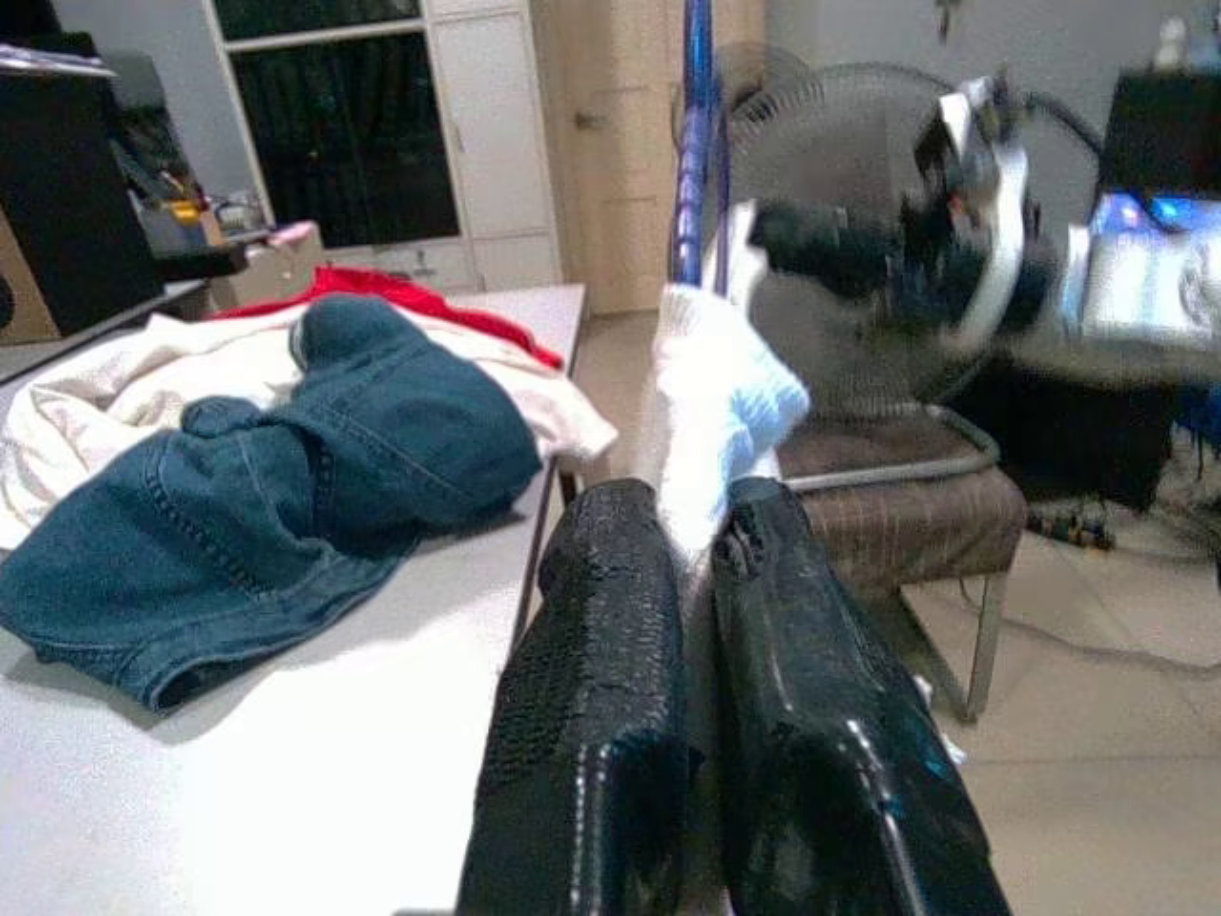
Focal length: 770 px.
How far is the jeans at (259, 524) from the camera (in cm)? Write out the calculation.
True size ~ 28.2 cm
Opposite edges: (75, 668), (472, 361)
Size in the image = sqrt((472 - 75)**2 + (668 - 361)**2) = 502 px
Depth = focal length * true size / size in the image = 770 * 28.2 / 502 = 43.3 cm
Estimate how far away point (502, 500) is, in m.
0.51
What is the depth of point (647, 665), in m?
0.06
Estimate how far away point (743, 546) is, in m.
0.08
